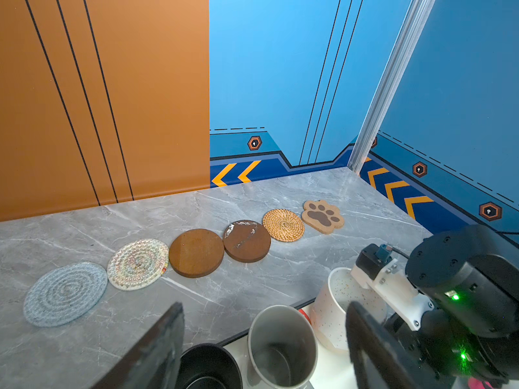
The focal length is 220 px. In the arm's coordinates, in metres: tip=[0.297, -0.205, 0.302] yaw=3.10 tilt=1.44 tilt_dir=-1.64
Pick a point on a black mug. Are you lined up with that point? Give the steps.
Black mug: at (209, 367)
Going straight down, the gripper lands: below the picture
Error right in the picture: about -0.030 m
Error up in the picture: about 0.063 m
Picture right, in the arm's axes = (cos(yaw), sin(yaw)) = (cos(3.10), sin(3.10)) = (-0.999, 0.042)
Picture up, in the arm's axes = (-sin(yaw), cos(yaw)) = (-0.042, -0.999)
Move = error right * picture right + error up * picture up = -0.030 * (-0.999, 0.042) + 0.063 * (-0.042, -0.999) = (0.027, -0.064) m
New position = tip + move = (0.297, -0.205) + (0.027, -0.064) = (0.324, -0.269) m
Length of the move = sqrt(0.027^2 + (-0.064)^2) = 0.069 m
Lined up (within 0.02 m)? 0.069 >= 0.02, so no
